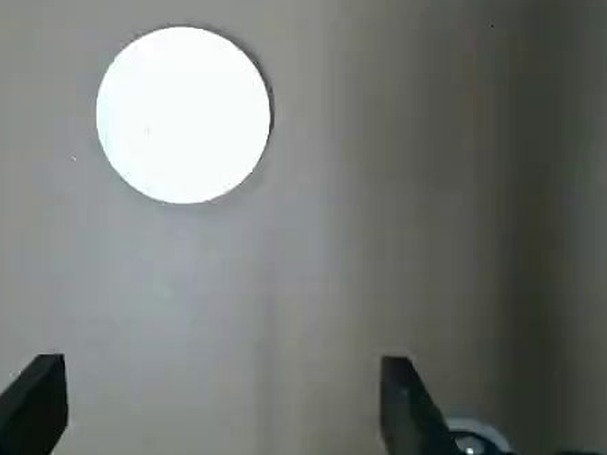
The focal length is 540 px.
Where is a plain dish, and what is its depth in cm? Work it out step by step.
Pixel: (182, 113)
Opposite edges: (95, 115), (272, 115)
Size in pixels = 272 - 95 = 177 px
Real size ≈ 18.9 cm
Depth = focal length · real size / size in pixels = 540 · 18.9 / 177 = 57.7 cm
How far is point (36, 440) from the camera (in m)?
0.125
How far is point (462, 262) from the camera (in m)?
0.595
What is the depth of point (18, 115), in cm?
59.1
